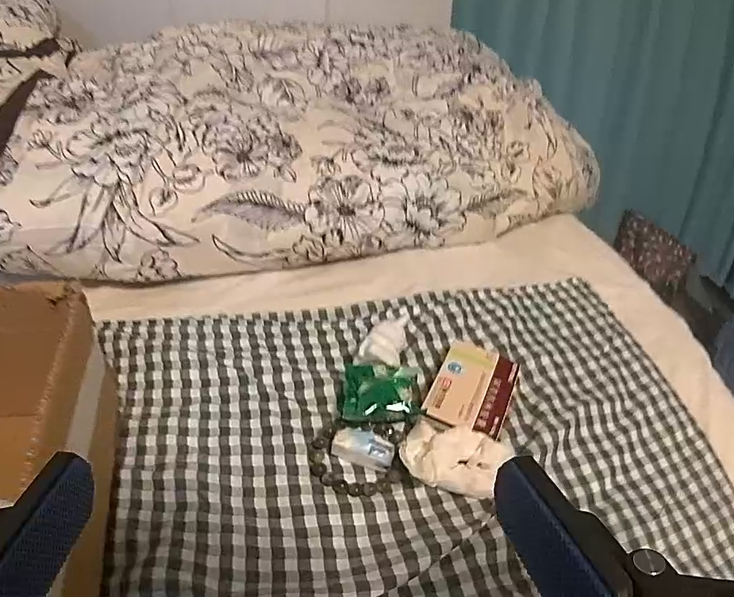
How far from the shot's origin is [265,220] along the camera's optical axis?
1.868 ft

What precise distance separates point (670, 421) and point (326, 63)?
2.370ft

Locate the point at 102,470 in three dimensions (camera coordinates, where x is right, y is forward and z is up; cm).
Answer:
(-18.3, 29.3, -12.1)

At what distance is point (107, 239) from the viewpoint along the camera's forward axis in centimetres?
50.4

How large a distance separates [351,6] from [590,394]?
3.591 feet

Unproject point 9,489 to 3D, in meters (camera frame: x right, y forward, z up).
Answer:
(-0.296, 0.309, -0.162)

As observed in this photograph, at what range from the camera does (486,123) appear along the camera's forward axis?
2.403 ft

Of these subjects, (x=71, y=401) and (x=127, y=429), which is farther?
(x=127, y=429)

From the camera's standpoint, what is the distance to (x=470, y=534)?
0.341 meters

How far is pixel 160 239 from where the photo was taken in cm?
52.8

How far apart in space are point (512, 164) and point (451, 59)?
244mm

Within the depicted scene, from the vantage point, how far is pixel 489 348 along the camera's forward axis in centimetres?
51.7

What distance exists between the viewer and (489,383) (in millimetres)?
447

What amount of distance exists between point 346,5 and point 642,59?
1.063m

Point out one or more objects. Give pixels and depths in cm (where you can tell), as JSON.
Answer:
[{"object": "green packet", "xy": [375, 390], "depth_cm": 41.2}, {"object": "white wad", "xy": [383, 339], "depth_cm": 46.8}, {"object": "bead bracelet", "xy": [351, 479]}, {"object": "teal curtain", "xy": [709, 53]}, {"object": "red-and-cream carton", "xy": [472, 390], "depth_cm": 43.9}, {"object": "rolled floral duvet", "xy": [231, 147], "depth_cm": 56.6}]

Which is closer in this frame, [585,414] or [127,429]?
[127,429]

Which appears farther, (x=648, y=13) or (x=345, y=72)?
(x=648, y=13)

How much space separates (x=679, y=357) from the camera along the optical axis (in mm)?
532
